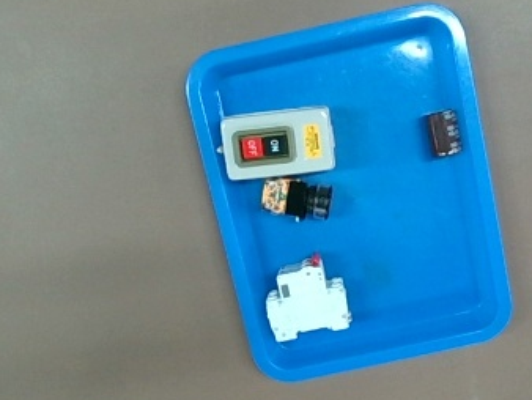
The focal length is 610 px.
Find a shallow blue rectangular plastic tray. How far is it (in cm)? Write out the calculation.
Pixel: (410, 235)
Endpoints: (317, 28), (390, 362)
Apparent size = sqrt((390 - 317)^2 + (362 - 28)^2) = 342 px
Actual size ≈ 33.3 cm
Distance = focal length * actual size / apparent size = 610 * 33.3 / 342 = 59.4 cm
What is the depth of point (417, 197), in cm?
61.4
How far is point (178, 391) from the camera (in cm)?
65.0
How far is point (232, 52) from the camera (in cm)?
56.4
